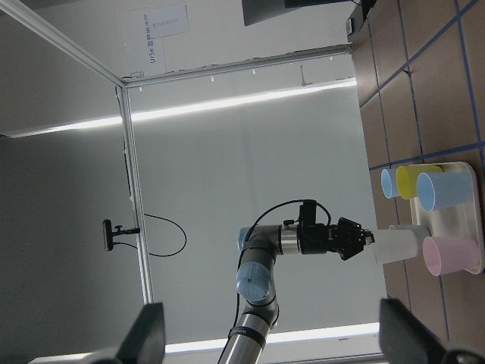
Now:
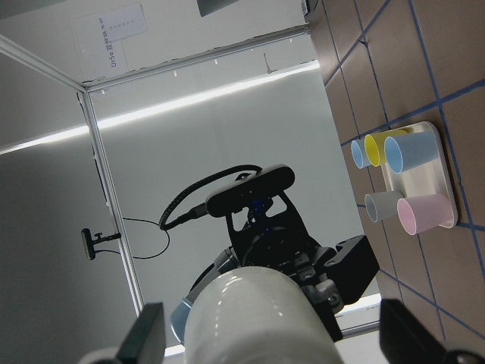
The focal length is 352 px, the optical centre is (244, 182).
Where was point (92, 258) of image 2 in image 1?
[109, 249]
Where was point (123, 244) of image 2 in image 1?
[140, 239]
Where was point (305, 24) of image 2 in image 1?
[347, 44]
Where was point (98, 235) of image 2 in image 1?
[118, 227]
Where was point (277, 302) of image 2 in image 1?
moved
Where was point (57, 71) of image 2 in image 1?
[101, 65]
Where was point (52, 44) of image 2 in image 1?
[96, 34]
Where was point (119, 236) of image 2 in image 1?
[138, 231]
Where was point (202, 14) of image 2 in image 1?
[246, 24]
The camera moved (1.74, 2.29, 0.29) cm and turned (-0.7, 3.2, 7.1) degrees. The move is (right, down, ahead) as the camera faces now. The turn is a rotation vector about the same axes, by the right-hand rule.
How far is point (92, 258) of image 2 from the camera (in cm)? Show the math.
Same point in image 1: (109, 249)
Lens distortion: small
Without the rotation = (109, 249) rotated by (0.7, -3.2, -7.1) degrees = (96, 264)
Shift in y = 264 − 258 = 6 px, too small to triangulate
Depth ≈ 133.6 cm
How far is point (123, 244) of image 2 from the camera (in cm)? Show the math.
Same point in image 1: (140, 239)
Lens distortion: small
Without the rotation = (140, 239) rotated by (0.7, -3.2, -7.1) degrees = (126, 249)
Shift in y = 249 − 244 = 5 px, too small to triangulate
Depth ≈ 141.4 cm
